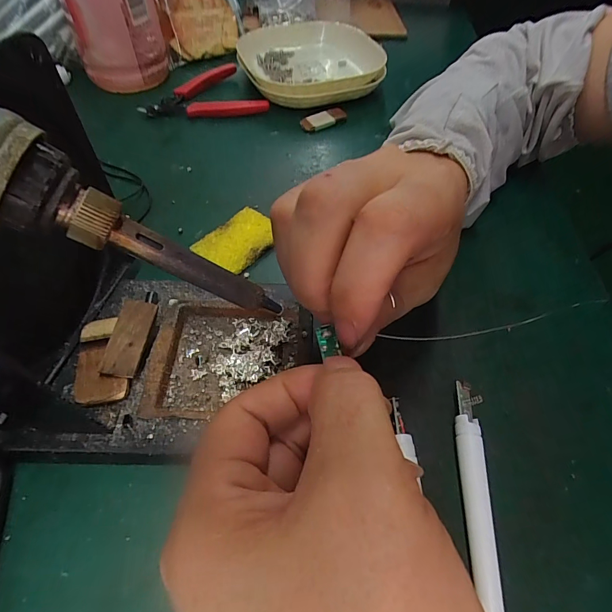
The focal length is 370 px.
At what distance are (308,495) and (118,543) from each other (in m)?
0.126

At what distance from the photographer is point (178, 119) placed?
1.149 feet

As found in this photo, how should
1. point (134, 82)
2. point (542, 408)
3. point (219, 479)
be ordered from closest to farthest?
point (219, 479) < point (542, 408) < point (134, 82)

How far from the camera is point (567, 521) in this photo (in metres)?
0.164

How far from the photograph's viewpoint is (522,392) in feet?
0.666

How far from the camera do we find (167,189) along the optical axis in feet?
0.957

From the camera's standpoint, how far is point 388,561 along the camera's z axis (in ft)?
0.212

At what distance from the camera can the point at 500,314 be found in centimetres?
23.0

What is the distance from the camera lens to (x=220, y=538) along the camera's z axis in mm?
82

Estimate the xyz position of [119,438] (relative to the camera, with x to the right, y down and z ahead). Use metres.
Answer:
(-0.085, 0.060, 0.171)

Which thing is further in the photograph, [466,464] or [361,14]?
[361,14]

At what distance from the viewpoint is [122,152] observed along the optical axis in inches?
12.25

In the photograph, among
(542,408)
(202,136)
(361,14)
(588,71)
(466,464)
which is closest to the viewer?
(466,464)

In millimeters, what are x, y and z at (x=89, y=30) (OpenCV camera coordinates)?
(-192, -244, 332)

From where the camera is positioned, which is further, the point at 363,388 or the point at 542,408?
the point at 542,408

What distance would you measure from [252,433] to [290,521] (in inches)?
1.54

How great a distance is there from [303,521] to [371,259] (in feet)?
0.236

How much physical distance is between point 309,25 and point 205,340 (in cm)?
42.7

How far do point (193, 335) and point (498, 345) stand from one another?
17.6 cm

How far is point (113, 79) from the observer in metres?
0.365

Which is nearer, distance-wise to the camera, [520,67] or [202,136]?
[520,67]

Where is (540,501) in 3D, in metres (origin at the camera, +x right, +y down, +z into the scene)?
(0.106, 0.088, 0.169)
